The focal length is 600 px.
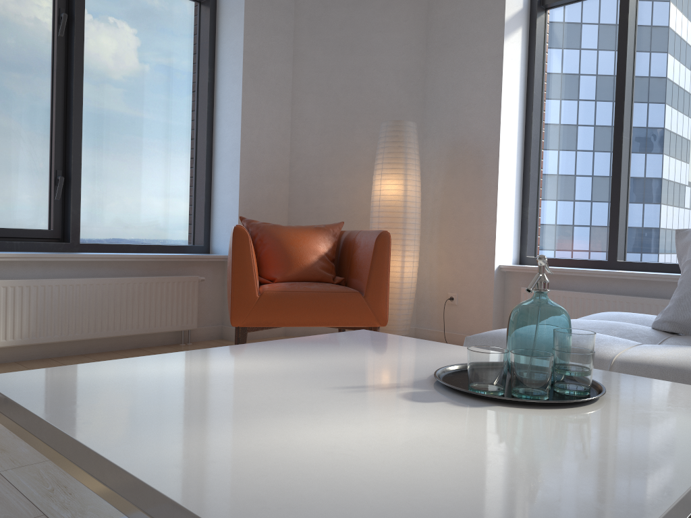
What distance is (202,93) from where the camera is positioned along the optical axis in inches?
173

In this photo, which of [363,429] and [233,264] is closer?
[363,429]

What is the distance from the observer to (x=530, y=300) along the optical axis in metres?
1.25

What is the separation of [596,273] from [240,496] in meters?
3.43

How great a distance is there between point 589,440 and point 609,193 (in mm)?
3495

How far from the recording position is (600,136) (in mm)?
4032

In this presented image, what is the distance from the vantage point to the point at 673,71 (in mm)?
3727

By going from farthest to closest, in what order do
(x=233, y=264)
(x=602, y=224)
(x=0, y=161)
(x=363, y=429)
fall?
(x=602, y=224)
(x=0, y=161)
(x=233, y=264)
(x=363, y=429)

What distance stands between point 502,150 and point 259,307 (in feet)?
6.68

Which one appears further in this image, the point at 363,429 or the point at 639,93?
the point at 639,93

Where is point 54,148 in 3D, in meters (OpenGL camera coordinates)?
(-1.79, 0.68, -3.67)

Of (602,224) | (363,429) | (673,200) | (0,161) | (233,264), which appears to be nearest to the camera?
(363,429)

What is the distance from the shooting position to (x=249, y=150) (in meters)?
4.21

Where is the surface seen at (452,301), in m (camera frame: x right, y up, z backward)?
(0.77, -0.30, -4.30)

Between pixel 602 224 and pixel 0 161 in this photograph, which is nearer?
pixel 0 161

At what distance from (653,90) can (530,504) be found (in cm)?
385

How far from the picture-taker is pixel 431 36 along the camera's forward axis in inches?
175

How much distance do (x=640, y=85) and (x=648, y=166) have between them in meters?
0.53

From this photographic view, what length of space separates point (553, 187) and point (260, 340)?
2.36 metres

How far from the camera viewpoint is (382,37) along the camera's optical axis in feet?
14.6

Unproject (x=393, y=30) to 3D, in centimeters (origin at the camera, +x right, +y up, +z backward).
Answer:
(35, 170, -446)

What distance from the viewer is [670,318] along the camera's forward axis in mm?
2219

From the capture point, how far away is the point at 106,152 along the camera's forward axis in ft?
13.0
